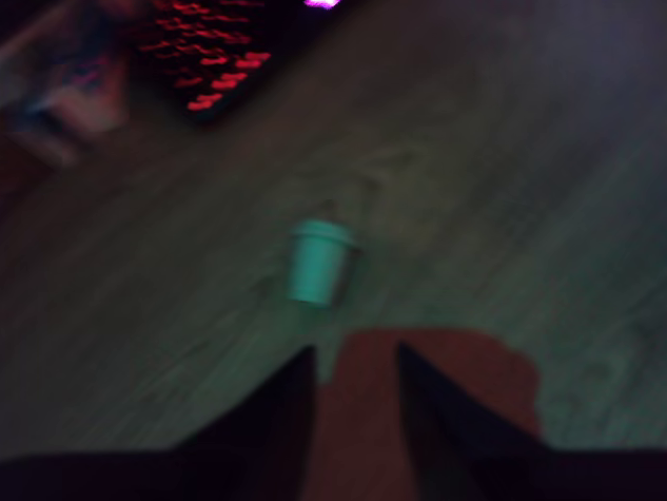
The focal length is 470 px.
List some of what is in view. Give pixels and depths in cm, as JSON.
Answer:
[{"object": "mint capsule", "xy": [318, 262], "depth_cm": 25.5}]

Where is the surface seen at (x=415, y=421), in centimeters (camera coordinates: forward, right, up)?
(10.2, 1.8, -3.7)

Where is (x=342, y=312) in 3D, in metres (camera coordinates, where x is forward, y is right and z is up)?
(0.265, 0.005, -0.035)

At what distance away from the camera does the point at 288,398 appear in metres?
0.095

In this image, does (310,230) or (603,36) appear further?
(603,36)

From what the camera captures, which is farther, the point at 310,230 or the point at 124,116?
the point at 124,116

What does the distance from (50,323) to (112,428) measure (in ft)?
0.326

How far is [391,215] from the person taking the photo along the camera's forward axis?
0.932 feet

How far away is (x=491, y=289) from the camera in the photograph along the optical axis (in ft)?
0.804

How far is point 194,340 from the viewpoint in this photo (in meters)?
0.287

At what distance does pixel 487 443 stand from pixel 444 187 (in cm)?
22.0

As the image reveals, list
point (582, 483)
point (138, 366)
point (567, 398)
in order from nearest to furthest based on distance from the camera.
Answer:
point (582, 483), point (567, 398), point (138, 366)

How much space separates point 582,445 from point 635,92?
199mm

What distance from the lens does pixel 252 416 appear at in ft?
0.291

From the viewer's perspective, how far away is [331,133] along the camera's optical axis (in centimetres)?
32.9

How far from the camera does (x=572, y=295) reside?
0.232m

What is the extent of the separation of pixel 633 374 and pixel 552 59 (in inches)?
7.77

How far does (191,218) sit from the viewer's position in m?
0.333
